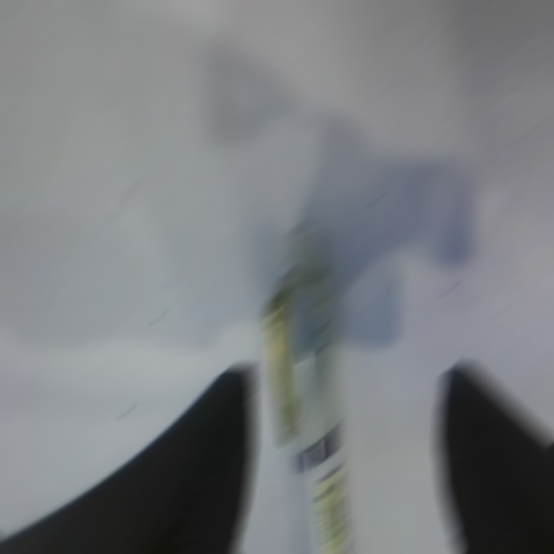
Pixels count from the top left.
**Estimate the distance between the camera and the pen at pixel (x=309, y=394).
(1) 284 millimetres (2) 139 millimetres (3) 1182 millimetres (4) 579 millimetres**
(2) 139 millimetres

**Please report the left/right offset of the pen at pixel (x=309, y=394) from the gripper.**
Left: 9 millimetres

